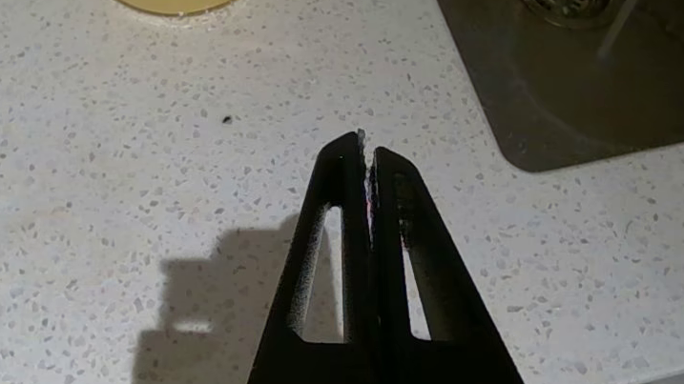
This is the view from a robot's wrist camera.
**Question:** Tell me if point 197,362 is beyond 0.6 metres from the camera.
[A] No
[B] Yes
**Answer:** A

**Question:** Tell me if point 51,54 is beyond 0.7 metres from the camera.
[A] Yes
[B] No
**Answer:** B

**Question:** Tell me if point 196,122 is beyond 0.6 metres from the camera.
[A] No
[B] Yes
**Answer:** A

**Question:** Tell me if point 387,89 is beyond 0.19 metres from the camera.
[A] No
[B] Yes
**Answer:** B

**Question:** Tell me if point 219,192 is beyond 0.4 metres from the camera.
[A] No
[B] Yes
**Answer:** A

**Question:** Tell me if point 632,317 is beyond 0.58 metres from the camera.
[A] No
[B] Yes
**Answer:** A

